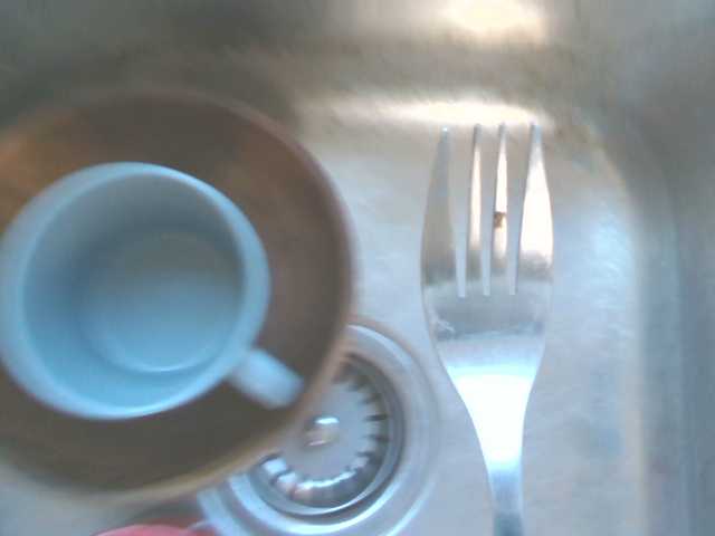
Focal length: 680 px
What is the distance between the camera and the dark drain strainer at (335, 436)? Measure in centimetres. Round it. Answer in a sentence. The distance from the camera to the dark drain strainer at (335, 436) is 35cm.
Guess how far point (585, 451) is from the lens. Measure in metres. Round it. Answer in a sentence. From the lens, point (585, 451) is about 0.36m away.
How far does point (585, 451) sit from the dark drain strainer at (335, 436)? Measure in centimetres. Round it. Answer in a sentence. The vector from the dark drain strainer at (335, 436) to point (585, 451) has a length of 13cm.
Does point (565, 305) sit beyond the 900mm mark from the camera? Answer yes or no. no
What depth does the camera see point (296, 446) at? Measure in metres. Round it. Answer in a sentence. The distance from the camera to point (296, 446) is 0.35m.
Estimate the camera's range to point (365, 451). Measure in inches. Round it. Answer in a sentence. In camera coordinates, point (365, 451) has a depth of 14in.
